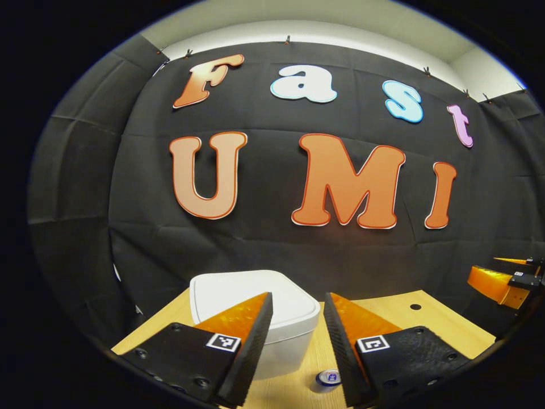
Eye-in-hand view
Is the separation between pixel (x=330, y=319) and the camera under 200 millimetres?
Yep.
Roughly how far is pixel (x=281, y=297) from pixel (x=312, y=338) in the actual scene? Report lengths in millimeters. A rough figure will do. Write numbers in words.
Two hundred ninety-three millimetres.
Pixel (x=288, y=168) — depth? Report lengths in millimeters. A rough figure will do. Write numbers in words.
Five hundred sixty-three millimetres.
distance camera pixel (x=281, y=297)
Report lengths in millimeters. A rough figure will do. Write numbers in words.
Three hundred five millimetres.
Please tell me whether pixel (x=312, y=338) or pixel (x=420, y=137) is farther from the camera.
Pixel (x=420, y=137).
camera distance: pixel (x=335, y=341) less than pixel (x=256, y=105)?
Yep.
